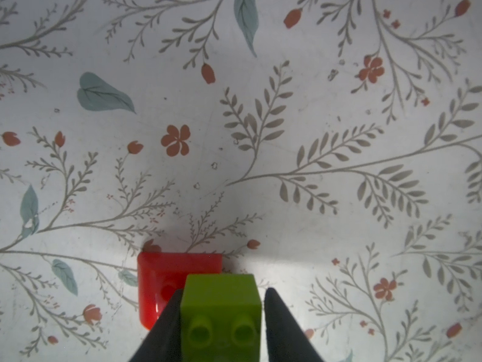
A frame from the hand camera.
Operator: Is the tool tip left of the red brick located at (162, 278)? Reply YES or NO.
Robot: NO.
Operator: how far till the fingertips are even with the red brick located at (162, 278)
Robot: 10 millimetres.
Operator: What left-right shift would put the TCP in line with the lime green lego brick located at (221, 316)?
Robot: Left: 1 millimetre.
